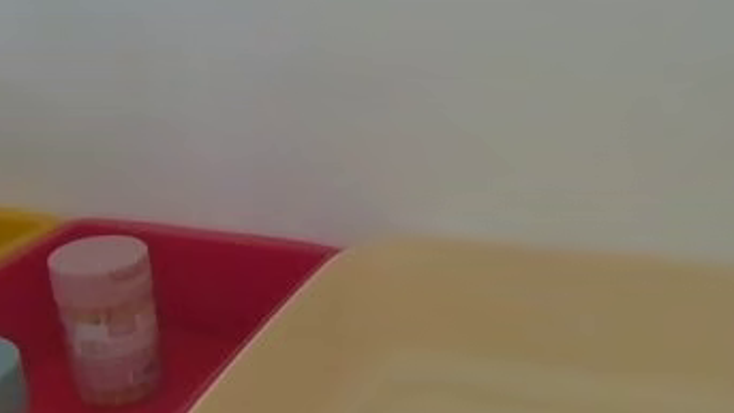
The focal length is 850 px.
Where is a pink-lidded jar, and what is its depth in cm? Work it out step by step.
Location: (101, 274)
Edges: (94, 238), (126, 402)
Apparent span = √((126 − 94)² + (402 − 238)²) = 167 px
True span ≈ 8.7 cm
Distance = focal length × true span ÷ apparent span = 850 × 8.7 ÷ 167 = 44.3 cm
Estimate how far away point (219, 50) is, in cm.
46.5
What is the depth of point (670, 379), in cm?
45.2
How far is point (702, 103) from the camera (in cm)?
40.4
